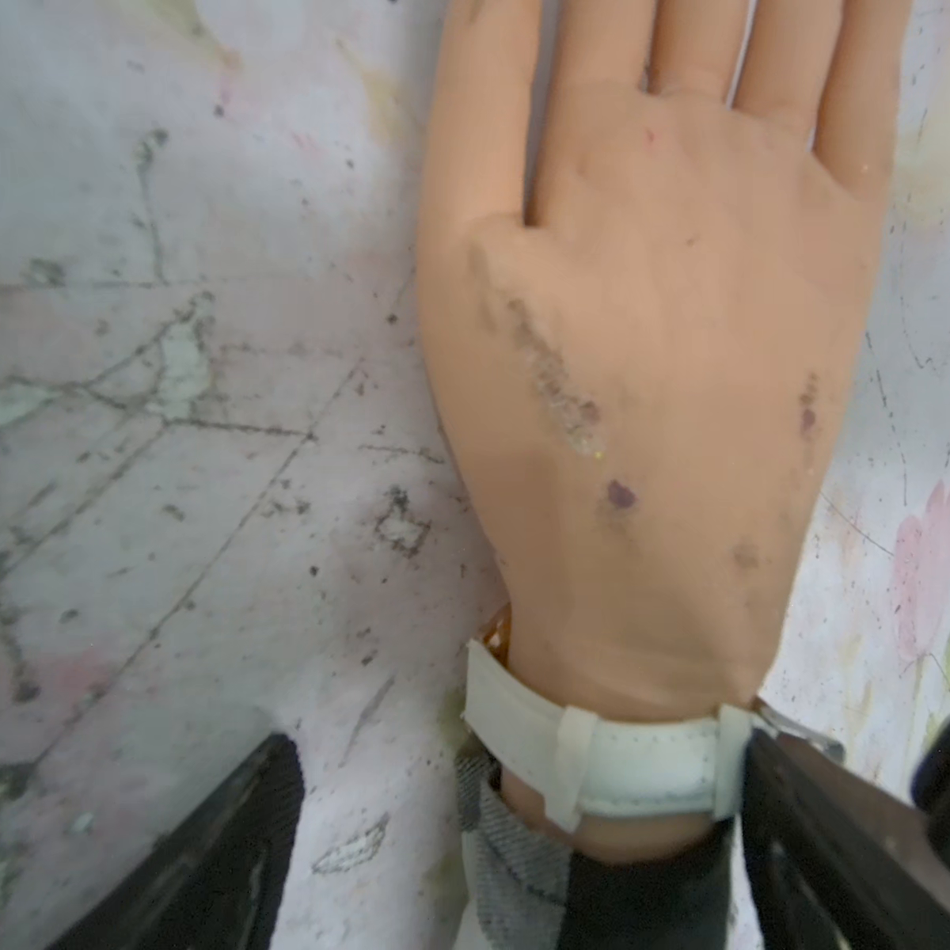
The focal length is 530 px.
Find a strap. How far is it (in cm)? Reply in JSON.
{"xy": [617, 769], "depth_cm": 8.7}
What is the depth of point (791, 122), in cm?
10.0
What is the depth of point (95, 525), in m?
0.077
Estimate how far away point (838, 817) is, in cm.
7.2
